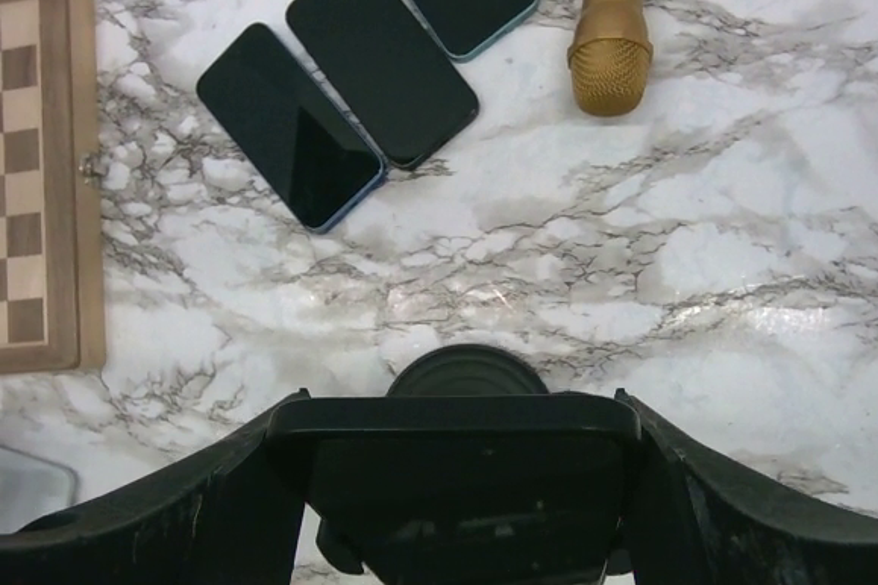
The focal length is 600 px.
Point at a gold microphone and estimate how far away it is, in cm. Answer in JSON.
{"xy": [610, 38], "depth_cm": 32.8}
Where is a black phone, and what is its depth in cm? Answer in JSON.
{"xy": [382, 67], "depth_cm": 39.4}
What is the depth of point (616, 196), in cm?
37.2
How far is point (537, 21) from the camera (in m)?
0.38
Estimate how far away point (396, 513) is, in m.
0.13
